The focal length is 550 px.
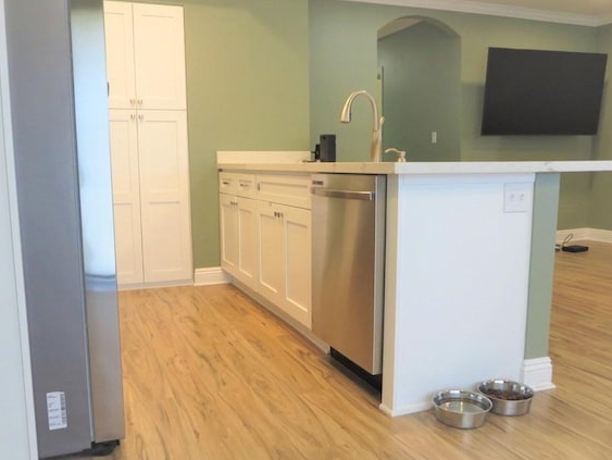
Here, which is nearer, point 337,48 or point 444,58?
point 337,48

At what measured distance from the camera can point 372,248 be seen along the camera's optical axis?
6.82 ft

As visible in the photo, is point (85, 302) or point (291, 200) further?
point (291, 200)

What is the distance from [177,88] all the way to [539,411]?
10.6ft

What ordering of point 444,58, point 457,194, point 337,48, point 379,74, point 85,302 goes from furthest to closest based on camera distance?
1. point 379,74
2. point 444,58
3. point 337,48
4. point 457,194
5. point 85,302

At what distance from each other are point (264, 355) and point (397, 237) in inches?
42.2

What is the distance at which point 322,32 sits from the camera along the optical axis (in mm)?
4846

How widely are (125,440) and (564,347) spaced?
7.10ft

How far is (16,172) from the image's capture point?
1566 millimetres

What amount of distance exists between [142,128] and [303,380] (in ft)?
8.06

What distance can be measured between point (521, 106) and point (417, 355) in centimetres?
429

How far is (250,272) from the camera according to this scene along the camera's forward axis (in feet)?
11.9

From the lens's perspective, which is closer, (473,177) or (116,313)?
(116,313)

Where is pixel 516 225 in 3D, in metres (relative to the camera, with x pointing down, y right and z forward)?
(-0.02, 0.83, 2.20)

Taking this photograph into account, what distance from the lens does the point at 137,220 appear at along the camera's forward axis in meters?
4.10

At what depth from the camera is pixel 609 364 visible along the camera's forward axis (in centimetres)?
260

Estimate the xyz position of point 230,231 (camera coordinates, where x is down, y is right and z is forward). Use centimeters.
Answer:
(1, -55, 405)

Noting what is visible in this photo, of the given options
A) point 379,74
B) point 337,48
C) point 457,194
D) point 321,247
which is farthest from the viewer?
point 379,74

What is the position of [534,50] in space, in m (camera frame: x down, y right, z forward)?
(-1.77, 2.26, 5.53)

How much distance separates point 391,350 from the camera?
2052 mm

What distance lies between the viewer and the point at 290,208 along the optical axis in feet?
9.38

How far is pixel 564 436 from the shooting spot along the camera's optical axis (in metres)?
1.92

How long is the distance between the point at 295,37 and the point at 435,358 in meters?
3.09
